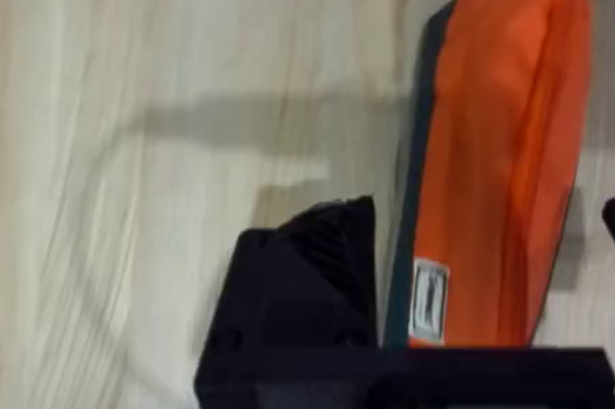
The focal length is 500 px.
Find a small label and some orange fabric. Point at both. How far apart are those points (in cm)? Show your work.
Small label: at (429, 271), depth ~ 21.7 cm
Orange fabric: at (511, 88), depth ~ 20.9 cm
Offset in the image plane ~ 8.5 cm
Depth offset = 21.7 - 20.9 = 0.8 cm
Straight-line distance = sqrt(offset in the image plane**2 + depth offset**2) = sqrt(8.5**2 + 0.8**2) = 8.5 cm
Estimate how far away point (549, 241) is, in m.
0.20
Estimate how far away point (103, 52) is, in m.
0.27
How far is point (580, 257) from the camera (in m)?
0.29
